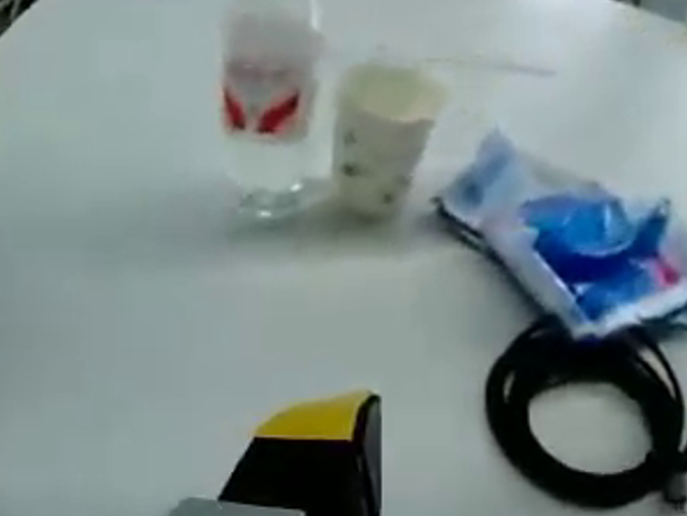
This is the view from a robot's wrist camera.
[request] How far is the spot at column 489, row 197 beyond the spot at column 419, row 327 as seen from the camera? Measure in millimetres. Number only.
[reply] 68
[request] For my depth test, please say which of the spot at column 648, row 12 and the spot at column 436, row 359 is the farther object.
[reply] spot at column 648, row 12
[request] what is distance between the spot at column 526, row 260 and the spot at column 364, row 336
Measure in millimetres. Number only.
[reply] 96
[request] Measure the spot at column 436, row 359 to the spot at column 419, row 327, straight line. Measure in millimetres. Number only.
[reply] 22
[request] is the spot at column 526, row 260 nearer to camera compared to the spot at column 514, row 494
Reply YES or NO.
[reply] NO
